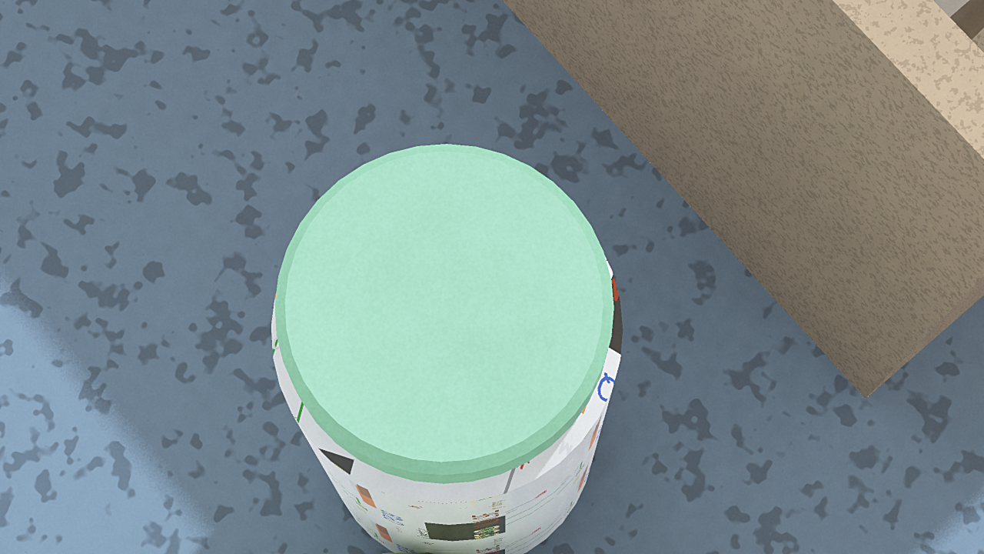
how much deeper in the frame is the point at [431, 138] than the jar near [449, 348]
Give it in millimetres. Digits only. 166
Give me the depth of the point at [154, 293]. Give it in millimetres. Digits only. 516
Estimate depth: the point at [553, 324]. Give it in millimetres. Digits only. 360
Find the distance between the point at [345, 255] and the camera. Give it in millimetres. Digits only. 363
